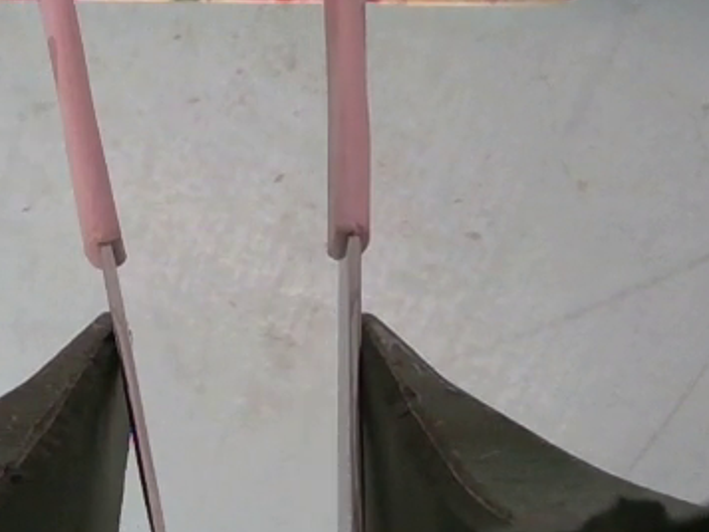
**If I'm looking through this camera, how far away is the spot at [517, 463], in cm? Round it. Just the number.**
8

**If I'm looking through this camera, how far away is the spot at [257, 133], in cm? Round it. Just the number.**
26

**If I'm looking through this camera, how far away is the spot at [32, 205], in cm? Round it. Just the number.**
28

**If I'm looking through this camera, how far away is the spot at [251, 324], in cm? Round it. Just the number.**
28

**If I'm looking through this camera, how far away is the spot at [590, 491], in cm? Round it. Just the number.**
8

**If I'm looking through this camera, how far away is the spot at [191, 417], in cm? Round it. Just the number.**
30

